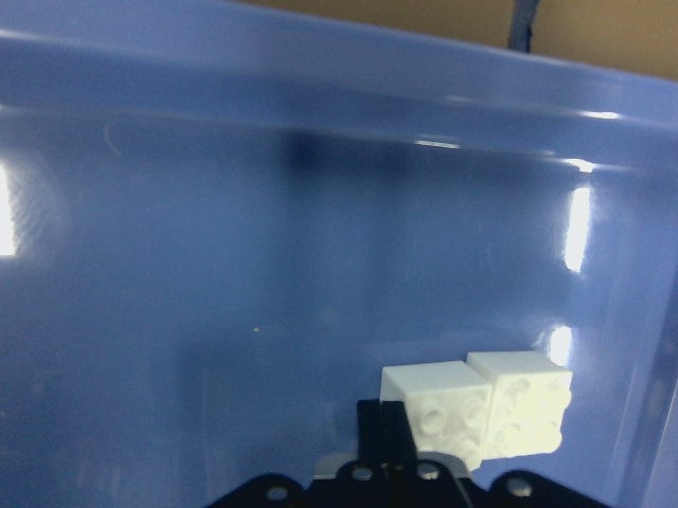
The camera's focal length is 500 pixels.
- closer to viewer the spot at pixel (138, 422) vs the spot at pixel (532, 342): spot at pixel (138, 422)
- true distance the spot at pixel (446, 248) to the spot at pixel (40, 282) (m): 0.123
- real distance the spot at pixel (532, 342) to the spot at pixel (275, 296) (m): 0.102
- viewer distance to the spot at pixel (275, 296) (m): 0.156
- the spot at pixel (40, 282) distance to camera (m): 0.134
